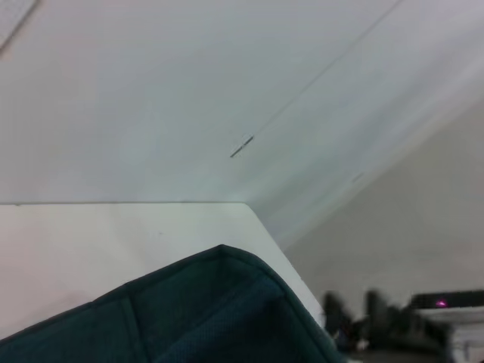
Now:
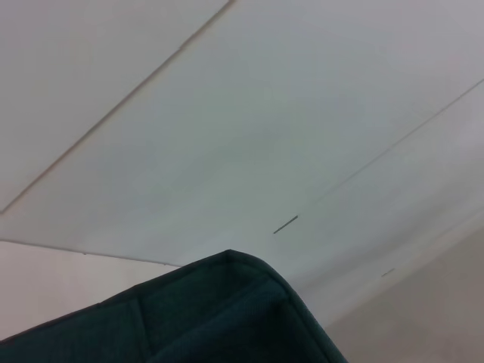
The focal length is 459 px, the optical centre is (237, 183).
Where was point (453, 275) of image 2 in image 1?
[420, 174]
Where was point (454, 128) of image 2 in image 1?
[409, 26]
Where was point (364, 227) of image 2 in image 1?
[325, 139]
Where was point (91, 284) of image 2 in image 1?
[31, 235]
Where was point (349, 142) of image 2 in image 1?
[295, 54]
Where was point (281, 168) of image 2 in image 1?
[224, 90]
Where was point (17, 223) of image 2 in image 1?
out of view
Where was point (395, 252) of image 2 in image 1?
[361, 159]
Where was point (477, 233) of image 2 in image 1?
[443, 130]
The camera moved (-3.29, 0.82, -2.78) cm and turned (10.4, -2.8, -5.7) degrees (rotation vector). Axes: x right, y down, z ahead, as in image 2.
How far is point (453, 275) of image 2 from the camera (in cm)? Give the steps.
Same point in image 1: (420, 174)
Lens distortion: small
Corrected for the turn = (420, 174) rotated by (-10.4, 2.8, 5.7) degrees = (446, 279)
Parallax in x = 446 - 453 = -7 px, too small to triangulate
Estimated depth ≈ 143.6 cm
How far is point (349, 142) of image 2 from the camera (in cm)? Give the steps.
Same point in image 1: (295, 54)
Lens distortion: small
Corrected for the turn = (295, 54) rotated by (-10.4, 2.8, 5.7) degrees = (324, 147)
Parallax in x = 324 - 349 = -25 px
Pixels from centre = 324 - 237 = 87 px
Depth = (focal length × move right - pixels from centre × move ahead) / parallax = (459 × (-3.29) - 87 × (-2.78)) / (-25) = (-1510.11 - (-241.86)) / (-25) = -1268.25 / (-25) = 50.7 cm
